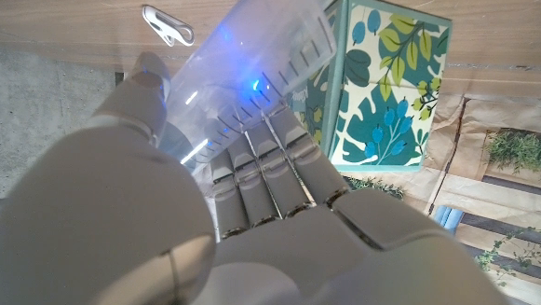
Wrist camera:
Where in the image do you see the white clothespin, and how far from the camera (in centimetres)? [168, 23], 23.4 cm
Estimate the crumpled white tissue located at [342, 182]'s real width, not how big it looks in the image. I can't answer that: there isn't a crumpled white tissue in the photo.
